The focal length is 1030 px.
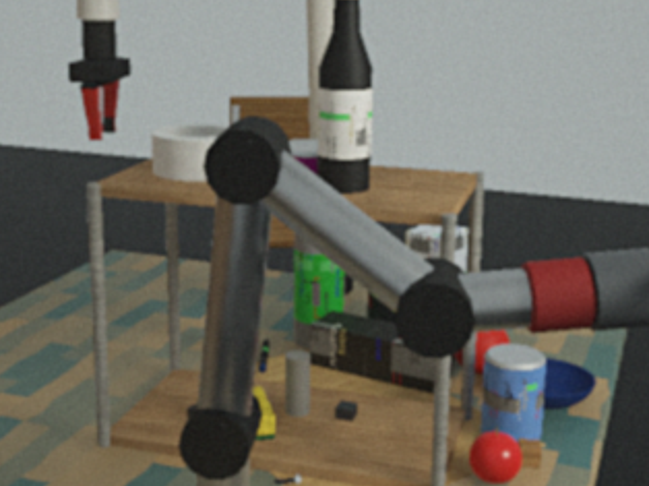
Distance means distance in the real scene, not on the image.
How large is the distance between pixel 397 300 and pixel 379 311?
781 mm

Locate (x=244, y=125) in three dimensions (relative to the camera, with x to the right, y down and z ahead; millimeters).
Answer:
(-62, -92, 797)

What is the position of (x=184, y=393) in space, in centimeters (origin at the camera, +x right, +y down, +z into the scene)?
(-18.5, 19.9, 137.6)

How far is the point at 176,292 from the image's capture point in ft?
4.65

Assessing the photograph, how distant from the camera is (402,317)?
0.77m

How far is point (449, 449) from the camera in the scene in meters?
1.24

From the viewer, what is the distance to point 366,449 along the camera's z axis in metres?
1.24

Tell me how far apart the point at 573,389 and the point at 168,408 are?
54.7 cm

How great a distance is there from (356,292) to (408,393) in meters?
0.42

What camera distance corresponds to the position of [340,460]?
3.972ft

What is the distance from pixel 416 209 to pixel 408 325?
1.077 feet

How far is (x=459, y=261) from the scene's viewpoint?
1495 mm

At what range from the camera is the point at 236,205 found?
0.80 metres

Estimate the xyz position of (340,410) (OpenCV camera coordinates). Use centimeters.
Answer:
(2.0, 21.0, 130.6)

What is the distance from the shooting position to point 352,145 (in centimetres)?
113.0

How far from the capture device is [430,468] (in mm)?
1195
